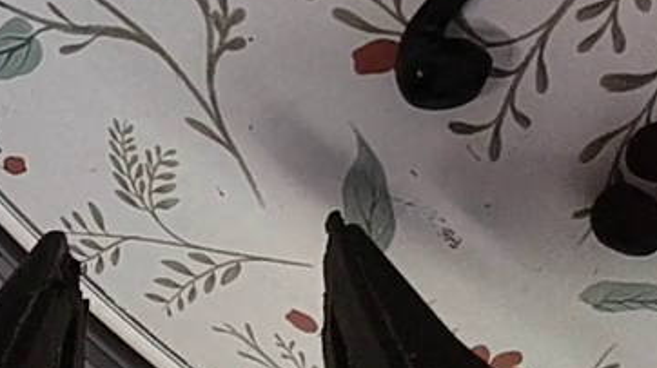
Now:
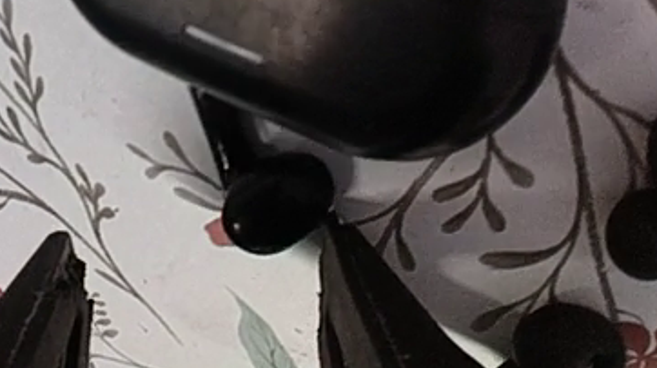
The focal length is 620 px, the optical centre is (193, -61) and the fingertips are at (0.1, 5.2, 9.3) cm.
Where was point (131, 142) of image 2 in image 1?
out of view
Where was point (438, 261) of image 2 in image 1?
[567, 84]
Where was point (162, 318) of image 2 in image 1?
[251, 174]
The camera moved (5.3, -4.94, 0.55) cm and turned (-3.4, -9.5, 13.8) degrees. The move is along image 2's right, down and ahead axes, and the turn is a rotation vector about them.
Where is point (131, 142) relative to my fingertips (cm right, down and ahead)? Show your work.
Match in image 1: out of view, so can't triangulate
Depth by eye ≈ 11.3 cm
Right of the camera = (x - centre x) * depth / focal length = (131 - 193) * 11.3 / 620 = -1.1 cm
Down from the camera = (y - centre y) * depth / focal length = (142 - (-61)) * 11.3 / 620 = 3.7 cm
From the fingertips = (right, down, depth) - fingertips = (-1.1, 3.7, 11.3) - (0.1, 5.2, 9.3) = (-1.2, -1.5, 2.0) cm
Between the fingers? no
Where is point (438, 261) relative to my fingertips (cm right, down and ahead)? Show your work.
Match in image 1: (567, 84)
Lens distortion: too large to triangulate
Depth by eye ≈ 8.4 cm
Right of the camera ≈ 3.9 cm
Down from the camera ≈ 5.1 cm
From the fingertips = (right, down, depth) - fingertips = (3.9, 5.1, 8.4) - (0.1, 5.2, 9.3) = (3.8, -0.1, -0.9) cm
Between the fingers? maybe
